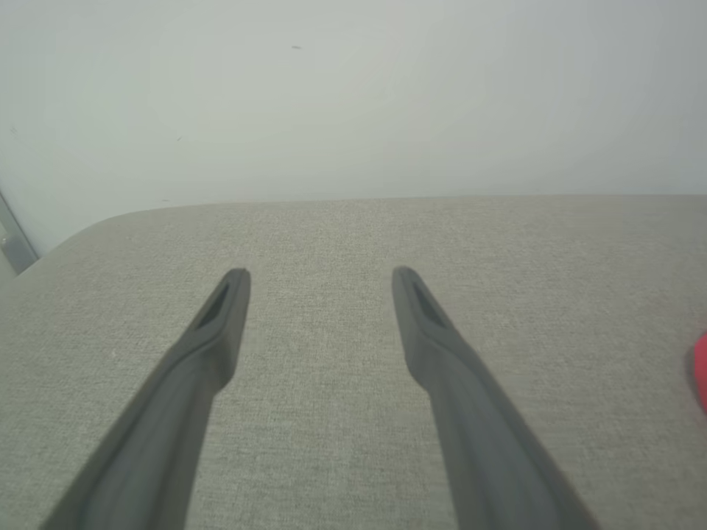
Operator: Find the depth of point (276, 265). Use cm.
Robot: ~31.6 centimetres
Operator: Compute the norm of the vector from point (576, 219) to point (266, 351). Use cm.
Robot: ~32.6 centimetres
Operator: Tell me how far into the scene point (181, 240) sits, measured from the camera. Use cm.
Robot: ~37.2 centimetres
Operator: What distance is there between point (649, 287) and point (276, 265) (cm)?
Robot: ~29.2 centimetres
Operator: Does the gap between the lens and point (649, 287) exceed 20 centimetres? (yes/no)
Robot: yes
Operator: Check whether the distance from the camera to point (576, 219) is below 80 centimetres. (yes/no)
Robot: yes
